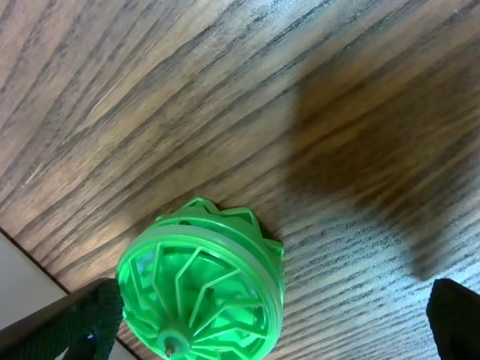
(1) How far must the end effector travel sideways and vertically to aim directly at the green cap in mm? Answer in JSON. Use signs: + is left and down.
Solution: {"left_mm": 19, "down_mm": -12}
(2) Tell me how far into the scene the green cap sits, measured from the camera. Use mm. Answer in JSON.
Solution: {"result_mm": 87}
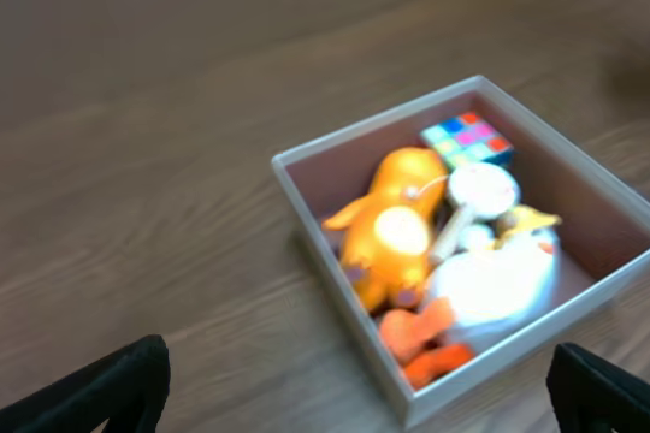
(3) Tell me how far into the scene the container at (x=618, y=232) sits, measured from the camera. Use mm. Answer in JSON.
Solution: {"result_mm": 275}
